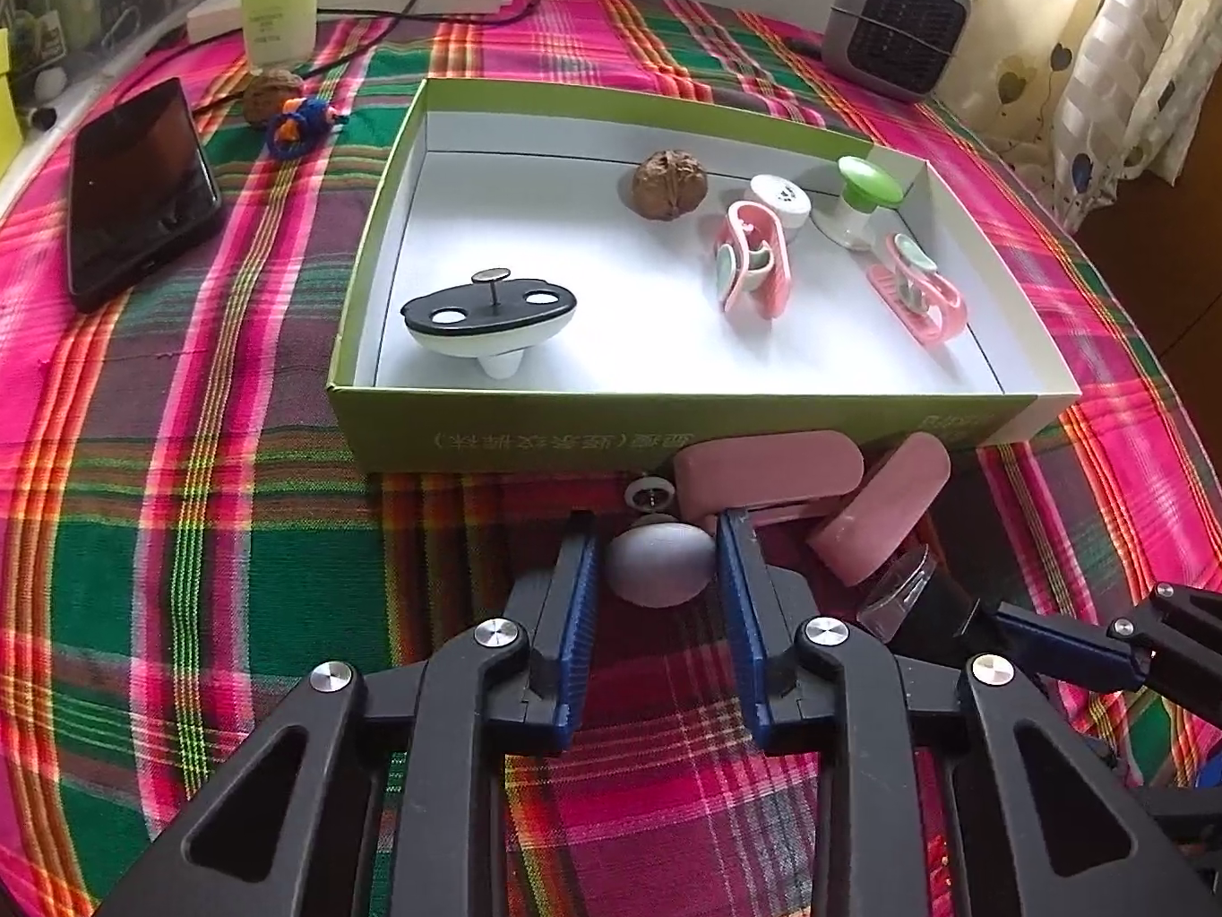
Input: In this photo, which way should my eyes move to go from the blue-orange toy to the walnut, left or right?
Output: Right
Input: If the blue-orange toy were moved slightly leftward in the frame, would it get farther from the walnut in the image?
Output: Yes
